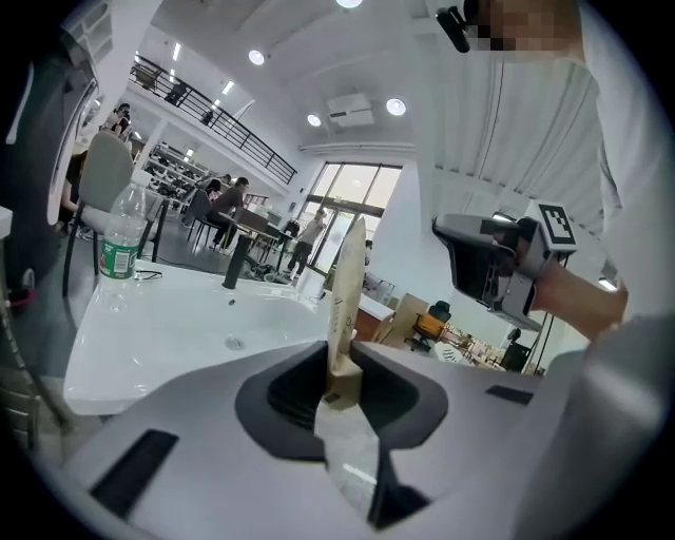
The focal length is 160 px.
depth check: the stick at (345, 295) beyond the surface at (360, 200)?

no

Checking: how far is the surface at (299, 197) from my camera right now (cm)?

586.1 cm

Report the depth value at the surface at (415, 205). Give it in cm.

396.2 cm

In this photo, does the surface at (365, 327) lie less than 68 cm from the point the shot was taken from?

no

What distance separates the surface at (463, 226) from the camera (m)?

0.161 m

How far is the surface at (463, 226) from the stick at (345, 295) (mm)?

175 mm

